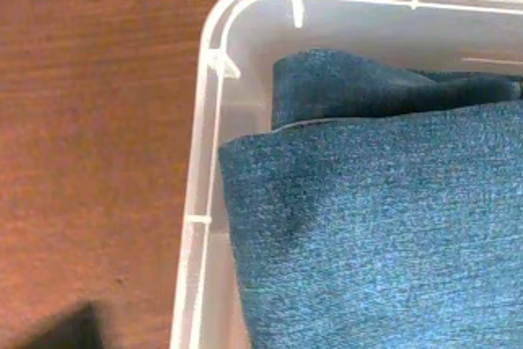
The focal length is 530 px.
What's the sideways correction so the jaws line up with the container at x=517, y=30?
7.4 centimeters right.
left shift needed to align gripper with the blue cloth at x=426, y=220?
No.
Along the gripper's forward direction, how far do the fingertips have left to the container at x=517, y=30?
14.5 centimeters.
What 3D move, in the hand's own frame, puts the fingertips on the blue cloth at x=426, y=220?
3.1 centimeters right / 3.4 centimeters down / 8.2 centimeters forward.
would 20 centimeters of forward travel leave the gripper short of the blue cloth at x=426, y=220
No.
